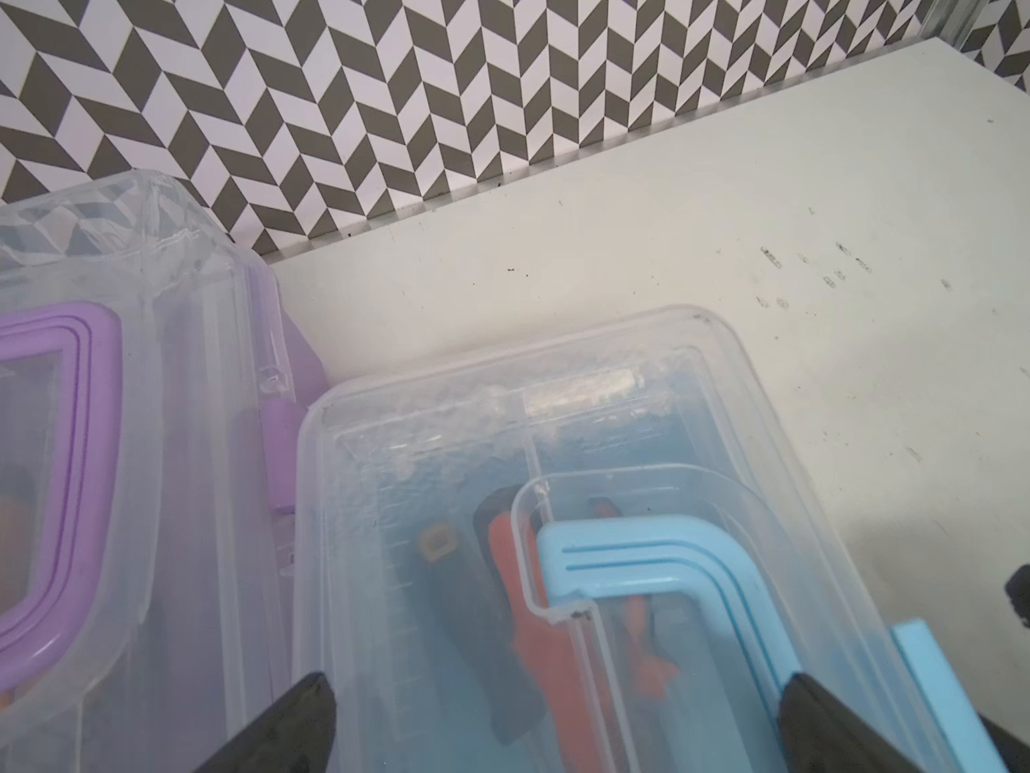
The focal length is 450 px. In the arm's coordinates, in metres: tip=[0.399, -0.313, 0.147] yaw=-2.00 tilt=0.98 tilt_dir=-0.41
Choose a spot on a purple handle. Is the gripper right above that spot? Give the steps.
Purple handle: pixel (39, 619)
Spot straight below the gripper: (529, 681)
Offset right in the picture ≈ -0.116 m
Offset up in the picture ≈ 0.011 m
Picture right, in the arm's axes = (cos(yaw), sin(yaw)) = (cos(-2.00), sin(-2.00)) = (-0.416, -0.909)
Picture up, in the arm's axes = (-sin(yaw), cos(yaw)) = (0.909, -0.416)
Move = offset right × picture right + offset up × picture up = -0.116 × (-0.416, -0.909) + 0.011 × (0.909, -0.416) = (0.058, 0.101) m
Target = tip + move = (0.399, -0.313) + (0.058, 0.101) = (0.457, -0.212) m
Distance to move = √(0.058² + 0.101²) = 0.116 m
Lined up (within 0.02 m)? 0.116 ≥ 0.02, so no
